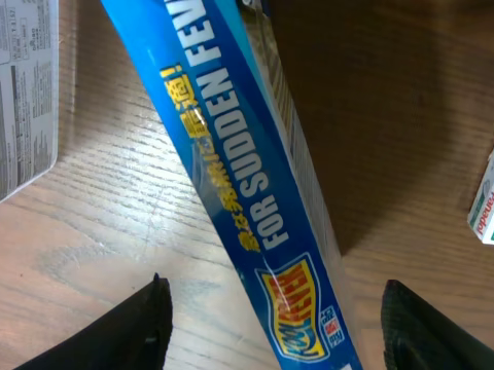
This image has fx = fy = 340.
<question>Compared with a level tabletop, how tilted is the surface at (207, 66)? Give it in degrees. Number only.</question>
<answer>15</answer>
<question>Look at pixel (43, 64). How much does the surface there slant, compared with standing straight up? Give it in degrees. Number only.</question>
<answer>4</answer>
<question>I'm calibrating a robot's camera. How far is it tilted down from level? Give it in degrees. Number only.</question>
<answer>62</answer>
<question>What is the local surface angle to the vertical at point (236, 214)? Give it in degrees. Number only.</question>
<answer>75</answer>
